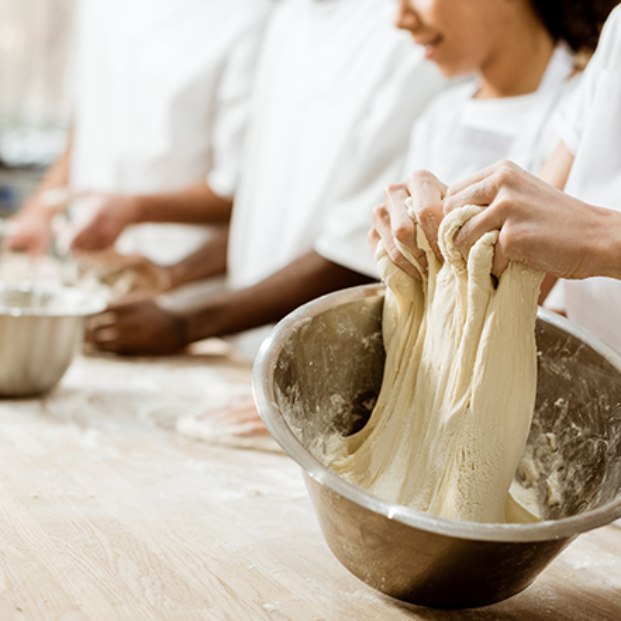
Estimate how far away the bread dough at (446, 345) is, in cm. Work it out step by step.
Endpoints: (470, 204), (454, 520)
Real size: about 30.9 cm
Apparent size = sqrt((470 - 454)^2 + (520 - 204)^2) = 316 px
Focal length: about 830 px
Depth = focal length * real size / apparent size = 830 * 30.9 / 316 = 81.2 cm
